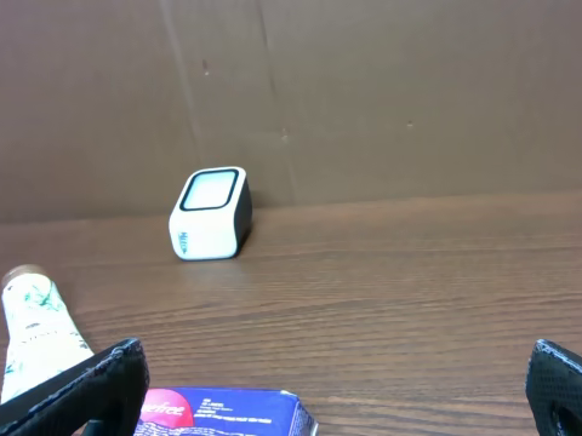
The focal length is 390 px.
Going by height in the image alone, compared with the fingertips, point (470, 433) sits lower.
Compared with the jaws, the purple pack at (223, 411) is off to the left.
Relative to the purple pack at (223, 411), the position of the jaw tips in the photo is higher.
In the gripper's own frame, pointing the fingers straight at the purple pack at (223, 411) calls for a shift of 6.6 cm to the left and 13.1 cm down.
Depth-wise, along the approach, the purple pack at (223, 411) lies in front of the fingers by 9.1 cm.
